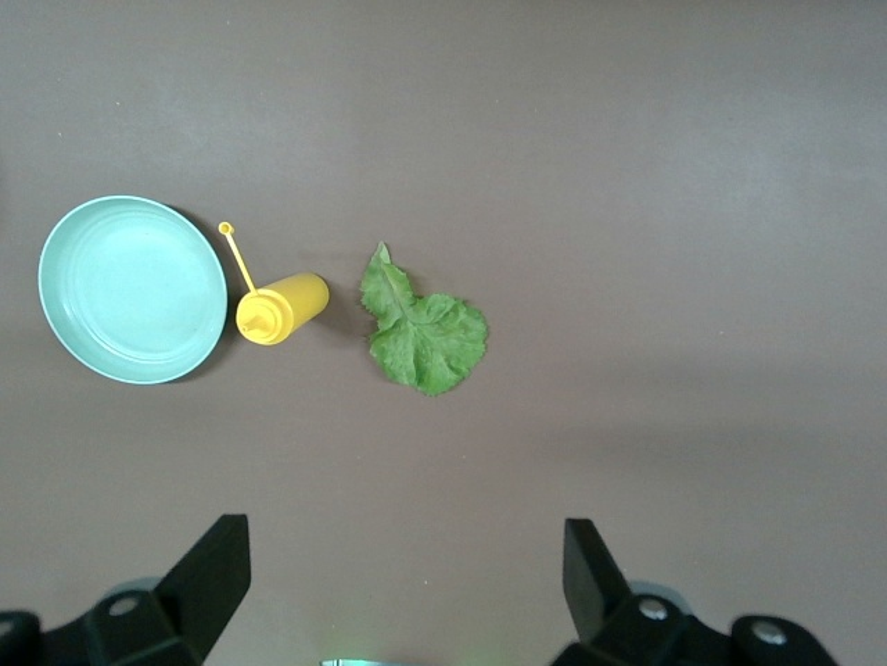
In image space, the end effector points at the lettuce leaf after moving up.
In the gripper's forward direction, the gap from the tips to the lettuce leaf measures 41.4cm.
